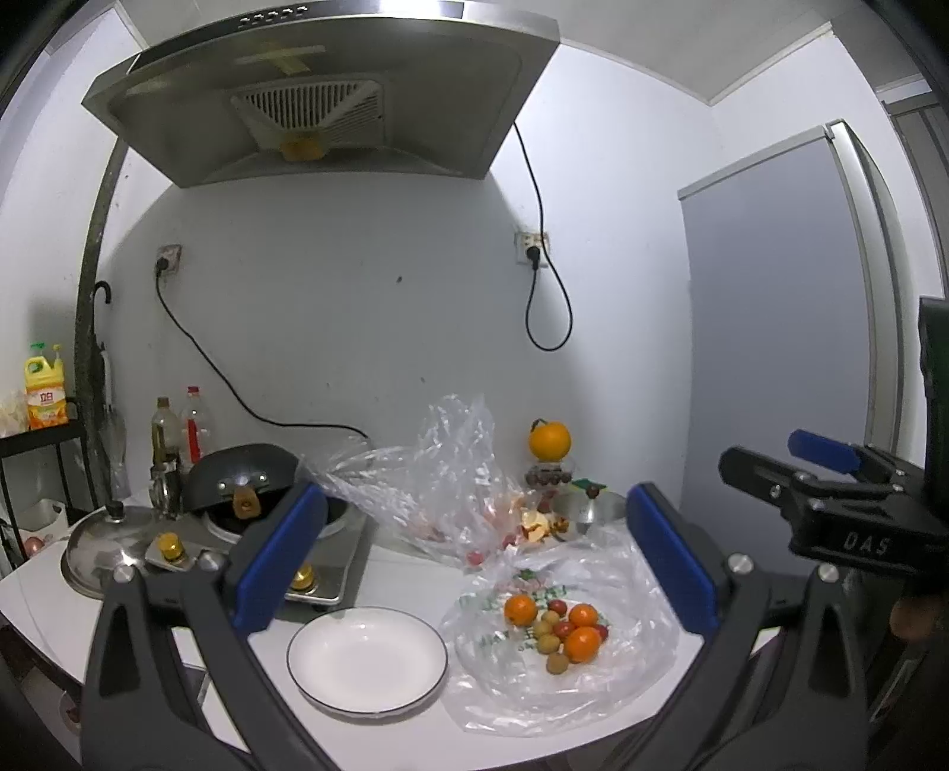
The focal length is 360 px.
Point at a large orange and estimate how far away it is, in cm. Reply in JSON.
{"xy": [548, 440], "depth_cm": 78.5}
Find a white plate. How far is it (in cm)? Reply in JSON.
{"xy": [357, 662], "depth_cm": 30.6}
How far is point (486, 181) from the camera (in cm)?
86.0
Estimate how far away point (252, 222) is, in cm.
74.7
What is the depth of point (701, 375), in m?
0.74
